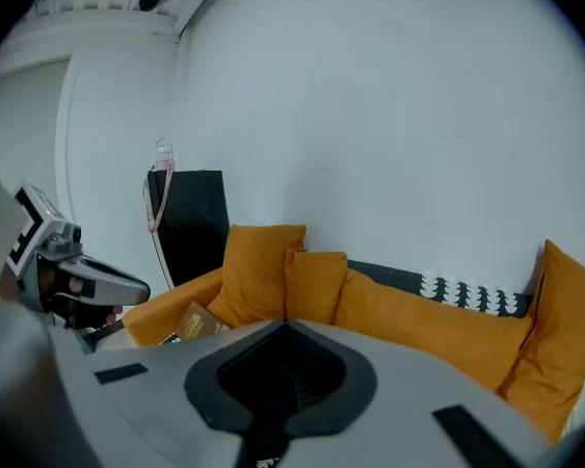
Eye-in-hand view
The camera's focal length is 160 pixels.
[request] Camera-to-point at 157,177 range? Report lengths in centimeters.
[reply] about 53.9 centimetres
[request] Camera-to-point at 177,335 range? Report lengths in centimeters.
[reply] about 45.3 centimetres
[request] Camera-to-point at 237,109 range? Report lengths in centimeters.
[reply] about 61.8 centimetres
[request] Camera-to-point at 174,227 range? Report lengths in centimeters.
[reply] about 63.3 centimetres
